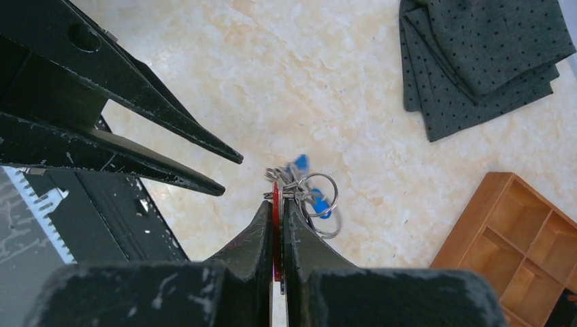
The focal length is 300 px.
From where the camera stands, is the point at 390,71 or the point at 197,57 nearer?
the point at 197,57

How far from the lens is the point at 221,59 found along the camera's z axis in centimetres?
41.2

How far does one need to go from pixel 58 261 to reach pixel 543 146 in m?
0.757

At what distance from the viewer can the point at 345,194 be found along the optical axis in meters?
0.439

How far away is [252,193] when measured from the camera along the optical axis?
417 millimetres

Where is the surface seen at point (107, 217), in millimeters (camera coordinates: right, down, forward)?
(-238, 69, 384)

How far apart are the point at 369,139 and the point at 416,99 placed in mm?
95

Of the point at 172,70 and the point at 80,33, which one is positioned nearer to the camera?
the point at 80,33

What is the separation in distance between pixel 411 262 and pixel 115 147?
0.457 m

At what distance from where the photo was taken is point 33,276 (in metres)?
0.368

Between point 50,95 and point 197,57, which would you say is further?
point 197,57

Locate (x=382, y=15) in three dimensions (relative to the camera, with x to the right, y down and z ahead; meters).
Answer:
(0.144, -0.232, 0.451)

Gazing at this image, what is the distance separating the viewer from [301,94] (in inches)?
16.92

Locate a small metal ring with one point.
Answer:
(335, 185)

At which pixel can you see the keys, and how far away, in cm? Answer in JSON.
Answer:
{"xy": [297, 165], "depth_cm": 42.8}

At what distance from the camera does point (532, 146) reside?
19.41 inches

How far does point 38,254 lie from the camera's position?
0.368m

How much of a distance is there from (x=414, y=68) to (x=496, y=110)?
0.161 metres

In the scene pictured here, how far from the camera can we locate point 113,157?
11.2 cm
